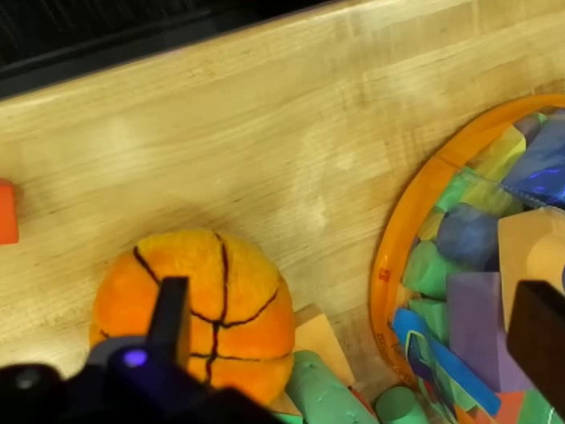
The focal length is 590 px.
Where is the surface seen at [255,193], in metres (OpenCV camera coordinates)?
(-0.021, -0.014, 0.437)

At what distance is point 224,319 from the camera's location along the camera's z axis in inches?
13.31

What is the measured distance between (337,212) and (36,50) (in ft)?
3.32

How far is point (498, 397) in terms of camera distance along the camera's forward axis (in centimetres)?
38.3

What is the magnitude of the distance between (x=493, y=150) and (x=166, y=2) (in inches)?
40.70

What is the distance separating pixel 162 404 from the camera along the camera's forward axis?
9.6cm

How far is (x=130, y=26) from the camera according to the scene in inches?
50.47

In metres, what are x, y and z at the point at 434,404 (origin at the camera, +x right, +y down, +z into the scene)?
(0.118, 0.150, 0.458)

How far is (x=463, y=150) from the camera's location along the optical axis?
1.510ft

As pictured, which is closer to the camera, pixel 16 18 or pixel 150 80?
pixel 150 80

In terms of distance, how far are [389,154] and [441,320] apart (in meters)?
0.13

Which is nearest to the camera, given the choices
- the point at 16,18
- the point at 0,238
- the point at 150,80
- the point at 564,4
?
the point at 0,238

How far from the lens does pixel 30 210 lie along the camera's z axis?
0.38 m

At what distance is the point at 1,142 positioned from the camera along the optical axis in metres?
0.37

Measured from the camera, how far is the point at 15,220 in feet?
1.15

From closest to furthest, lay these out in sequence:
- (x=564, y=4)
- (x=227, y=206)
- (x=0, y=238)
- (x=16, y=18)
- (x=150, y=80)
(x=0, y=238)
(x=150, y=80)
(x=227, y=206)
(x=564, y=4)
(x=16, y=18)

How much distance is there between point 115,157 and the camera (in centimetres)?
39.5

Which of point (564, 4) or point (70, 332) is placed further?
point (564, 4)

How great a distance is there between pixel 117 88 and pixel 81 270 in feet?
0.42

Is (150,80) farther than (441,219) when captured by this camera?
No

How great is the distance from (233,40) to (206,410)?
348 millimetres

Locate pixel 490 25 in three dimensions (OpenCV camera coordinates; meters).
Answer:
(0.158, -0.143, 0.468)

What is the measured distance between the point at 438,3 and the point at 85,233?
1.005 feet
